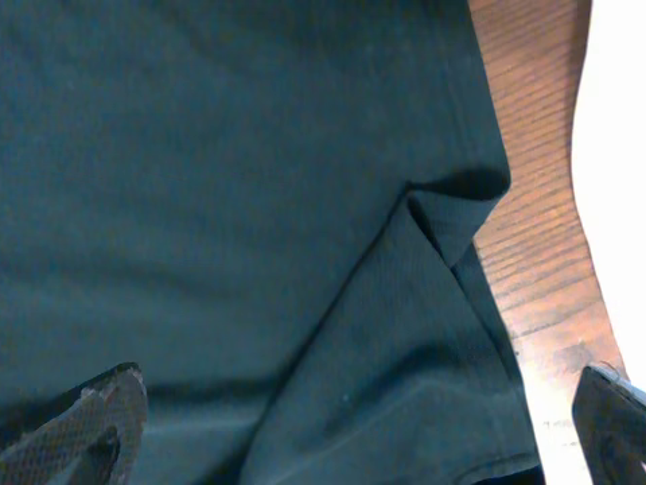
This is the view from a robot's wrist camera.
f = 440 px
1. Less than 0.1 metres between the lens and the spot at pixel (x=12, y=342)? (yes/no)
no
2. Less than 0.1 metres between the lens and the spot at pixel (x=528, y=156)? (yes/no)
no
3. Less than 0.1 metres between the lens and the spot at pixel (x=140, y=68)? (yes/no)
no
